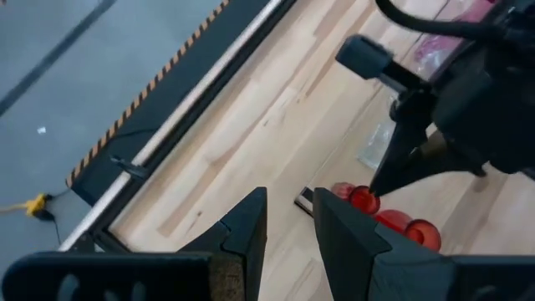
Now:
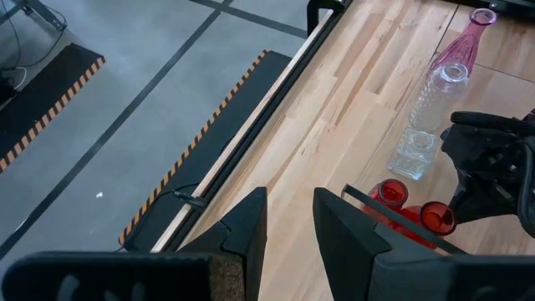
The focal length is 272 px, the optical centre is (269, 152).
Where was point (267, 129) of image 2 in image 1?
[228, 91]
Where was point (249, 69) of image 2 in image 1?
[222, 3]
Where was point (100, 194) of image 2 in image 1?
[43, 129]
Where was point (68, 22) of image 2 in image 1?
out of view
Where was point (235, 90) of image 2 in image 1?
[204, 27]
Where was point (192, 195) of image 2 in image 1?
[132, 162]
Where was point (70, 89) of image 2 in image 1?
out of view
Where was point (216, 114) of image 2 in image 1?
[180, 52]
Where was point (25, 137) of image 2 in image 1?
out of view
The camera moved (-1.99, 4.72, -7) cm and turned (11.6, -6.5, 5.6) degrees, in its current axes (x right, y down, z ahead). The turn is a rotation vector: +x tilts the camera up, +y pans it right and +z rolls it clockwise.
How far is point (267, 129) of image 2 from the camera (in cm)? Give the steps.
Match in image 1: (228, 91)
Lens distortion: small
With the camera's turn undone = (228, 91) rotated by (-11.6, 6.5, -5.6) degrees = (257, 150)
Disparity in y = 150 - 129 = 21 px
Pixels from centre = 150 - 152 = -2 px
Depth = (focal length * move down - pixels from centre * move ahead) / disparity = (272 * 4.72 - (-2) * (-7)) / 21 = (1283.84 - 14) / 21 = 1269.84 / 21 = 60.5 cm
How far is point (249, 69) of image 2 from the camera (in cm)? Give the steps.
Match in image 1: (222, 3)
Lens distortion: small
With the camera's turn undone = (222, 3) rotated by (-11.6, 6.5, -5.6) degrees = (245, 73)
Disparity in x = 245 - 249 = -4 px, too small to triangulate
Estimated depth: about 182.9 cm
